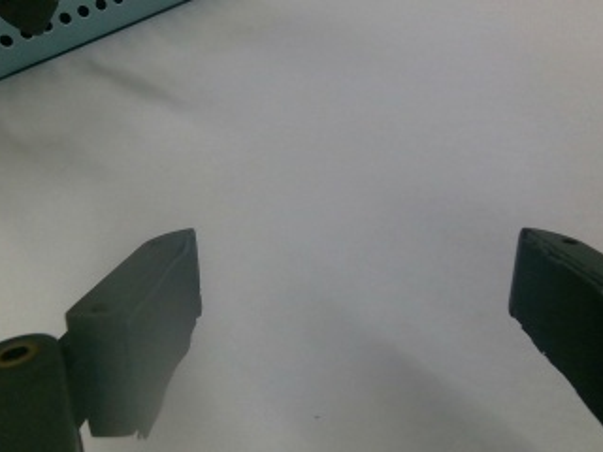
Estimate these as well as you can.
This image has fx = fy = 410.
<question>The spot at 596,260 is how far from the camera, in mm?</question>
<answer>77 millimeters or so.</answer>
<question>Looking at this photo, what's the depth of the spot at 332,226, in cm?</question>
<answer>Around 18.9 centimeters.</answer>
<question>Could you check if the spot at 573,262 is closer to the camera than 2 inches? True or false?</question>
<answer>false</answer>
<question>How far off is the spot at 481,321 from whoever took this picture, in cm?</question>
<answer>The camera is 15.1 centimeters from the spot at 481,321.</answer>
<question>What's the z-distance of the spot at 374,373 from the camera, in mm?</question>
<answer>It's 144 millimeters away.</answer>
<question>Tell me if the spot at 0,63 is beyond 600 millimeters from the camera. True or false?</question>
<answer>false</answer>
